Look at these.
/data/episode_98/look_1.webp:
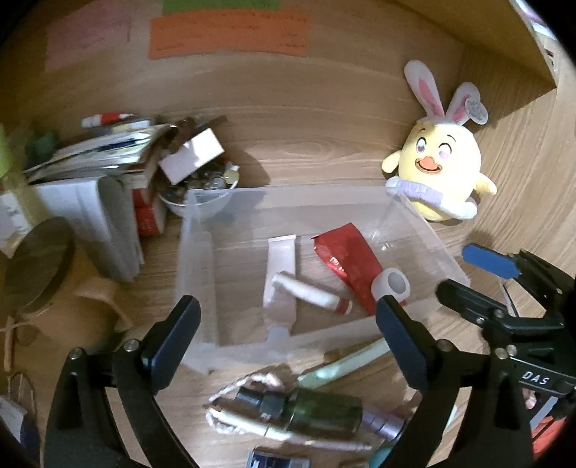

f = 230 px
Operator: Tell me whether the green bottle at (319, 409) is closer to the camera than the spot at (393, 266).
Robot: Yep
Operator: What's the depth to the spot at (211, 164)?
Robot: 27.9 centimetres
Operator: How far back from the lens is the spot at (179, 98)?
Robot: 23.6 centimetres
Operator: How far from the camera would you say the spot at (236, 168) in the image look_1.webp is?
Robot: 28.3 centimetres
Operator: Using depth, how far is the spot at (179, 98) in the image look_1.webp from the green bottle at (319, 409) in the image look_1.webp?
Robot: 36.1 centimetres
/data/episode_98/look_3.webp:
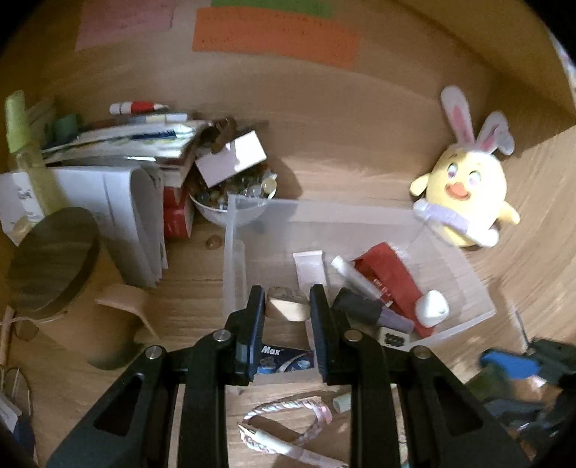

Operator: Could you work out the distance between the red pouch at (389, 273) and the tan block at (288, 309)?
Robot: 17.3 centimetres
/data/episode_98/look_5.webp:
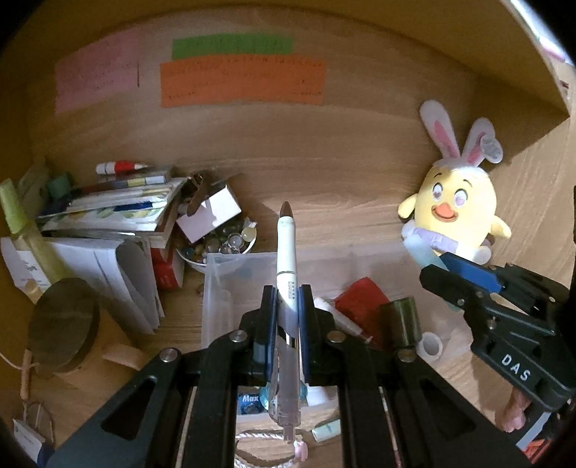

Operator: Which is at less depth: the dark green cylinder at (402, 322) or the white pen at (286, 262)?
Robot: The white pen
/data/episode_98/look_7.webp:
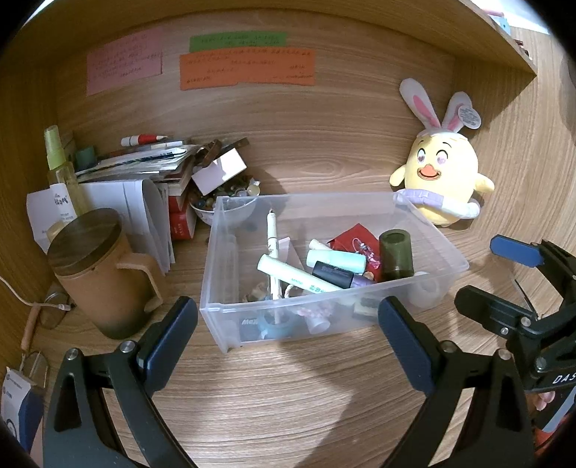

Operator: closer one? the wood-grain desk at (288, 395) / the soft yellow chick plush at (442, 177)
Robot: The wood-grain desk
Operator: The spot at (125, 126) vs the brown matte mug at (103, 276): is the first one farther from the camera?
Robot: Yep
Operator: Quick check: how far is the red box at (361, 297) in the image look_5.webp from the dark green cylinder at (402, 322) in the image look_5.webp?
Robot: 6.1 centimetres
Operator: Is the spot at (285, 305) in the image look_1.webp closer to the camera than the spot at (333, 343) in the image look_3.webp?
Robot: Nope
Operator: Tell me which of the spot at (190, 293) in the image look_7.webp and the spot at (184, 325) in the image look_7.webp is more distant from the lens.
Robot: The spot at (190, 293) in the image look_7.webp
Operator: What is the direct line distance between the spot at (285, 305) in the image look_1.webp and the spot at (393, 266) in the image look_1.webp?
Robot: 15.9 centimetres
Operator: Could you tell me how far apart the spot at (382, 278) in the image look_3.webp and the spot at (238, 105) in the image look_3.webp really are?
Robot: 27.3 centimetres
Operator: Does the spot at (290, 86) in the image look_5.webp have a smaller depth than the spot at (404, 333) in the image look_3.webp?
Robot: Nope
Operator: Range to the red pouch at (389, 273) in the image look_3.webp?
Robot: 24.1 centimetres
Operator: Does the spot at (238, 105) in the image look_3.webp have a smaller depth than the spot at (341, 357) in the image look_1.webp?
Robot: Nope
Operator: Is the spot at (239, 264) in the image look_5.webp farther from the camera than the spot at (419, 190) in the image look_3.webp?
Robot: Nope
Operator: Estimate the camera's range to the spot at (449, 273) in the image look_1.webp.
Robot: 19.5 centimetres
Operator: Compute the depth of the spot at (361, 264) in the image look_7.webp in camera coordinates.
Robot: 24.7 centimetres
